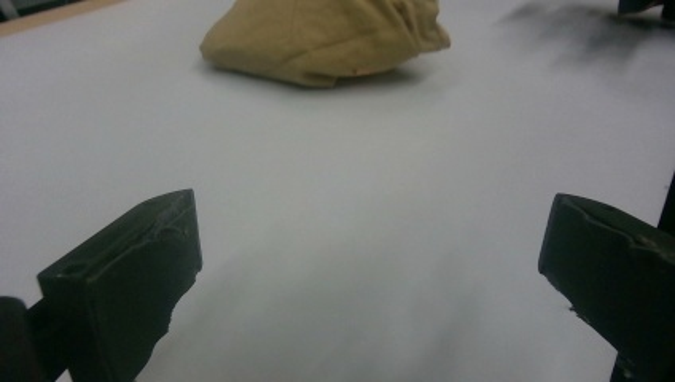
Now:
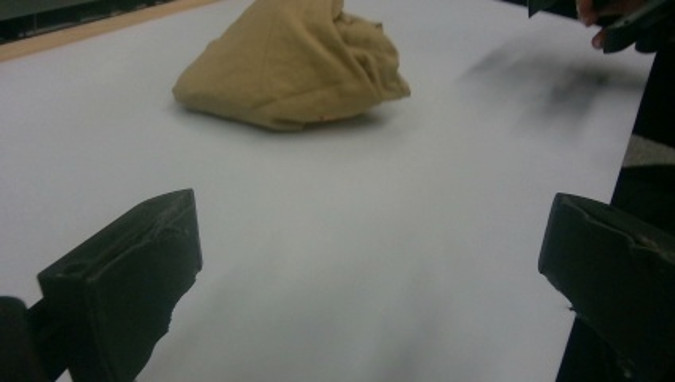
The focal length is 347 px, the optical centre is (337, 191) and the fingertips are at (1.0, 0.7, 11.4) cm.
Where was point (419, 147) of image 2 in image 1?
[458, 101]
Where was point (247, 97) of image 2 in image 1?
[277, 50]
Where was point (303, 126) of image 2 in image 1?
[335, 82]
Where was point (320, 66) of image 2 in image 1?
[354, 13]
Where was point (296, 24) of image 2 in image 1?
out of view
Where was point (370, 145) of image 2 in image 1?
[405, 103]
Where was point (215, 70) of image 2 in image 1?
[244, 23]
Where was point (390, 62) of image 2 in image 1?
[429, 9]
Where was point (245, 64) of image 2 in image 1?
[275, 15]
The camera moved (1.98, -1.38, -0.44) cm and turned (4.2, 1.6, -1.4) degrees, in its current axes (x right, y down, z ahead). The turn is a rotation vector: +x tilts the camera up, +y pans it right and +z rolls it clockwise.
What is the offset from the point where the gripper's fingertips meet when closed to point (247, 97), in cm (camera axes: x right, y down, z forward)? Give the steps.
In image 1: (277, 50)
Lens distortion: small
Corrected for the turn = (277, 50) rotated by (-4.2, -1.6, 1.4) degrees = (272, 77)
Parallax in x = 272 - 247 = 25 px
Pixels from centre = 272 - 337 = -65 px
Depth = (focal length * move right - pixels from centre * move ahead) / parallax = (347 * 1.98 - (-65) * (-0.44)) / 25 = (687.06 - 28.6) / 25 = 658.46 / 25 = 26.3 cm
Right of the camera = (x - centre x) * depth / focal length = (247 - 337) * 26.3 / 347 = -6.8 cm
Down from the camera = (y - centre y) * depth / focal length = (97 - 191) * 26.3 / 347 = -7.1 cm
Offset = (right, down, depth) - fingertips = (-6.8, -7.1, 26.3) - (1.0, 0.7, 11.4) = (-7.8, -7.8, 14.9) cm
Between the fingers? no
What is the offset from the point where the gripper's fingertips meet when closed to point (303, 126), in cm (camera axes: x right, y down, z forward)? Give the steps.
In image 1: (335, 82)
Lens distortion: small
Corrected for the turn = (335, 82) rotated by (-4.2, -1.6, 1.4) degrees = (328, 109)
Parallax in x = 328 - 303 = 25 px
Pixels from centre = 328 - 337 = -9 px
Depth = (focal length * move right - pixels from centre * move ahead) / parallax = (347 * 1.98 - (-9) * (-0.44)) / 25 = (687.06 - 3.96) / 25 = 683.1 / 25 = 27.3 cm
Right of the camera = (x - centre x) * depth / focal length = (303 - 337) * 27.3 / 347 = -2.7 cm
Down from the camera = (y - centre y) * depth / focal length = (126 - 191) * 27.3 / 347 = -5.1 cm
Offset = (right, down, depth) - fingertips = (-2.7, -5.1, 27.3) - (1.0, 0.7, 11.4) = (-3.7, -5.8, 15.9) cm
Between the fingers? no
